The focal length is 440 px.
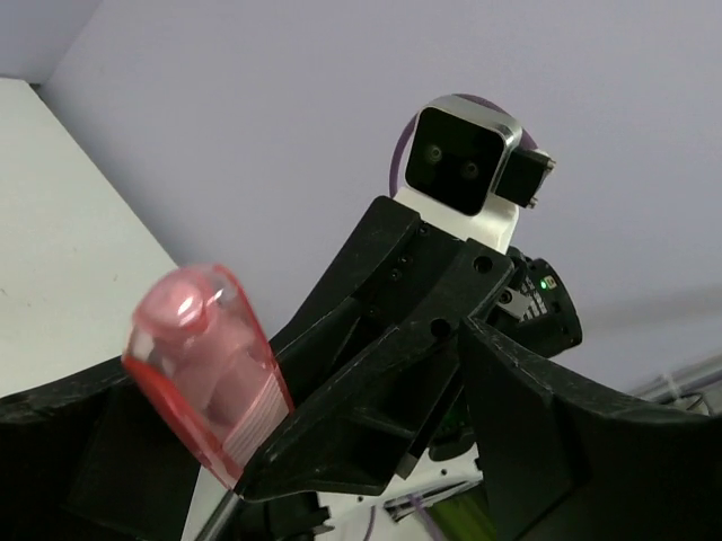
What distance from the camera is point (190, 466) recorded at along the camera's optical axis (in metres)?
0.12

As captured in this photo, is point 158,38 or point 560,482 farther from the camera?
point 158,38

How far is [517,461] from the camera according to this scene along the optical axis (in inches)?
3.68

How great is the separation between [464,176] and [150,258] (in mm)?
656

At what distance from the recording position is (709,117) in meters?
0.56

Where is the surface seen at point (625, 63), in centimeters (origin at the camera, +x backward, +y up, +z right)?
(-55.8, 26.9, 33.7)

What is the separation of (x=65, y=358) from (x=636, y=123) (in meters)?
0.78

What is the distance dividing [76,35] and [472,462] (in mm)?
879

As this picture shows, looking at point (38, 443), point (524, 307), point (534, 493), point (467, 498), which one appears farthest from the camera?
point (467, 498)

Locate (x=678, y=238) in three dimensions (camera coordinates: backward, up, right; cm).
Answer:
(-60.8, 5.0, 44.0)

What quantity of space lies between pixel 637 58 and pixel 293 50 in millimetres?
463

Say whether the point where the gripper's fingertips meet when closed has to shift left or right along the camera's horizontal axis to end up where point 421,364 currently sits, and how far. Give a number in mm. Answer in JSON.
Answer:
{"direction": "right", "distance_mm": 28}

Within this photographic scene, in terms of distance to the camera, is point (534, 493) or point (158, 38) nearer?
point (534, 493)

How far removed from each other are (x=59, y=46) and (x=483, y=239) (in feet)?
2.75

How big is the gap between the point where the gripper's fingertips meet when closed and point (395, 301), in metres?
0.04

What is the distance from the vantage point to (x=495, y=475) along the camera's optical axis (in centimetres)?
10.7

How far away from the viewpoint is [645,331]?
2.160ft

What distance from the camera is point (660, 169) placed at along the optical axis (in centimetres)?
58.7

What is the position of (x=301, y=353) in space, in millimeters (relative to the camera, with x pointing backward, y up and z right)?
(-140, -25, -19)

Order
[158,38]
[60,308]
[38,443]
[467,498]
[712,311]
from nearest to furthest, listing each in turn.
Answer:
1. [38,443]
2. [60,308]
3. [712,311]
4. [158,38]
5. [467,498]

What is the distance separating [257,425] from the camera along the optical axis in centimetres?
10.0

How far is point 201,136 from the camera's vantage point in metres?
0.73

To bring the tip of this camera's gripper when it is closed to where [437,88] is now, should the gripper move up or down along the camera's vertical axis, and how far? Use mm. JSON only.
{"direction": "up", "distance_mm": 279}

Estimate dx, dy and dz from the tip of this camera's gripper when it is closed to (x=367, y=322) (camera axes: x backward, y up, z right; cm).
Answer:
(-3.5, -0.3, 0.9)

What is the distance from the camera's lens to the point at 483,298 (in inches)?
6.44

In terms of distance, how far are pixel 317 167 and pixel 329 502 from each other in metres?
0.47
